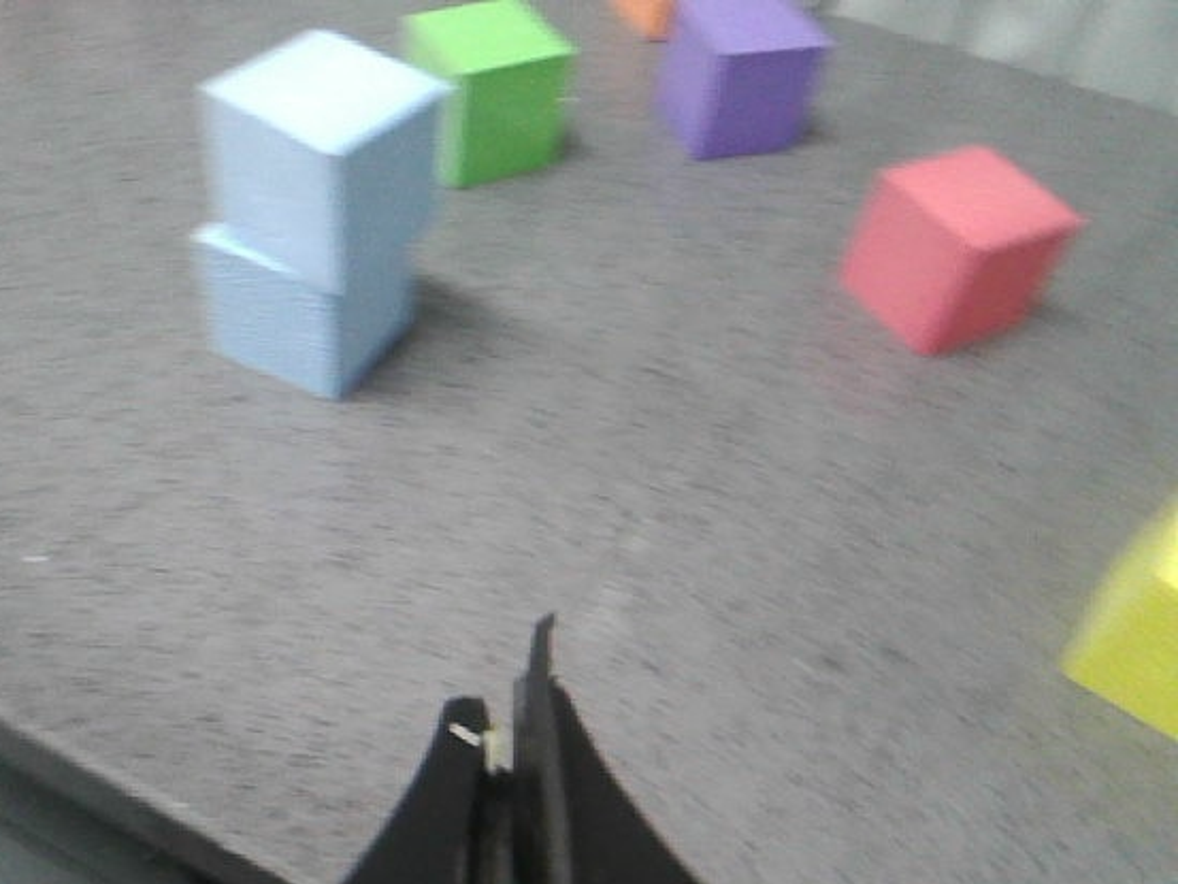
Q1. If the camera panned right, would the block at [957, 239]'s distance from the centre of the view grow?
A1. no

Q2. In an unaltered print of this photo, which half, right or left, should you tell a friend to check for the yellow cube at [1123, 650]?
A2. right

